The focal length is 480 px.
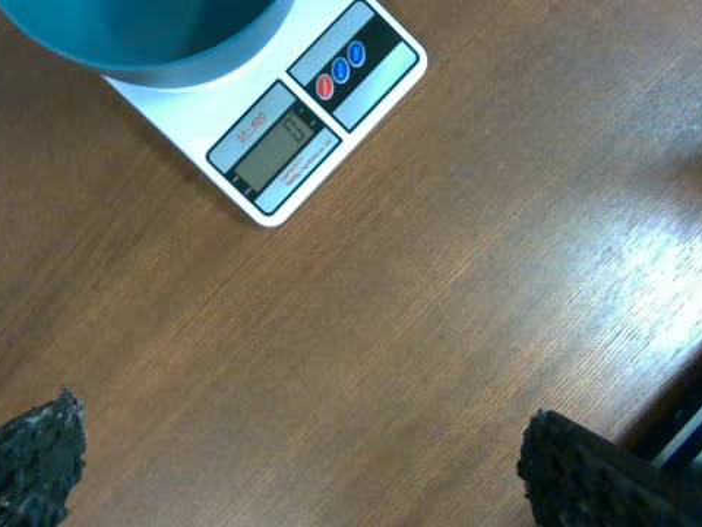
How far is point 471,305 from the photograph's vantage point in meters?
0.313

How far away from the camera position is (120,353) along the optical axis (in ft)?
0.974

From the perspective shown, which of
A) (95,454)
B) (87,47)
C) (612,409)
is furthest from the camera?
(612,409)

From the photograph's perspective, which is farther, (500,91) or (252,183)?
(500,91)

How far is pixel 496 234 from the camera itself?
317mm

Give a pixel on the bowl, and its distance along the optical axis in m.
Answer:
(142, 37), 0.296 m

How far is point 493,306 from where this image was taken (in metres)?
0.314

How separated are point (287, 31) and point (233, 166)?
0.091 meters

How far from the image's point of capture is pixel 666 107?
1.081ft

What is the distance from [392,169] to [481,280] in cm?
9.2

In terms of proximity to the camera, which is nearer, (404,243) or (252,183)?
(252,183)

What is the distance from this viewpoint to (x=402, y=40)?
0.999 feet

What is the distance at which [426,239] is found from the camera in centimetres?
31.4

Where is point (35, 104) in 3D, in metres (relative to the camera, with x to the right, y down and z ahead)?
(-0.215, -0.108, 0.305)

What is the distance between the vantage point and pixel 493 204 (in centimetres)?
31.8

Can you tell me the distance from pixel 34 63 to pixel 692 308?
0.466 metres

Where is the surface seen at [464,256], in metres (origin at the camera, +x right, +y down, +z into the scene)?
(0.073, -0.004, 0.315)

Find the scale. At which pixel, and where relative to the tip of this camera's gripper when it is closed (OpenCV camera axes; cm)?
[297,133], offset (-2.5, -11.5, 20.0)

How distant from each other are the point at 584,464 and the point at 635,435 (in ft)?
0.921
